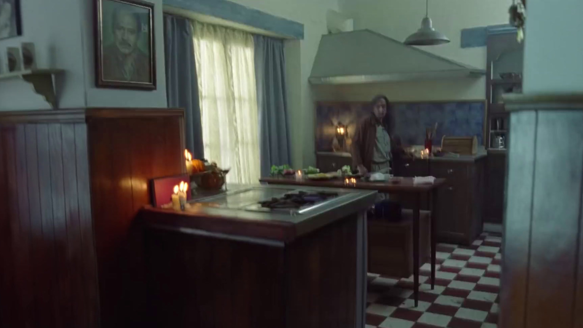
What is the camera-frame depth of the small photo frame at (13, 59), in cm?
221.1
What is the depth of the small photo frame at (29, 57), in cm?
219.1
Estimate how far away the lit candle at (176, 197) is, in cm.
231.2
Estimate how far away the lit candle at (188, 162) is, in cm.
282.2
